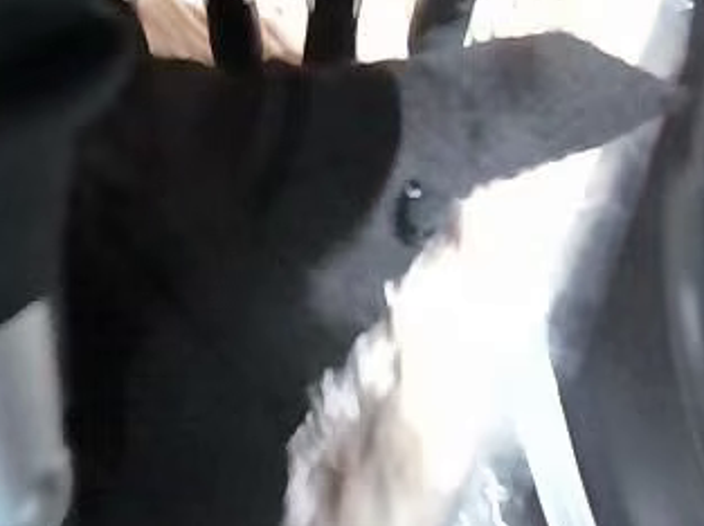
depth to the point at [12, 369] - 8.3 centimetres.
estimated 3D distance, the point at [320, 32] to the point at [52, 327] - 9.8 centimetres.
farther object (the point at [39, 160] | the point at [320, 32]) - The point at [320, 32].
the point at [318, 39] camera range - 16.1 centimetres.
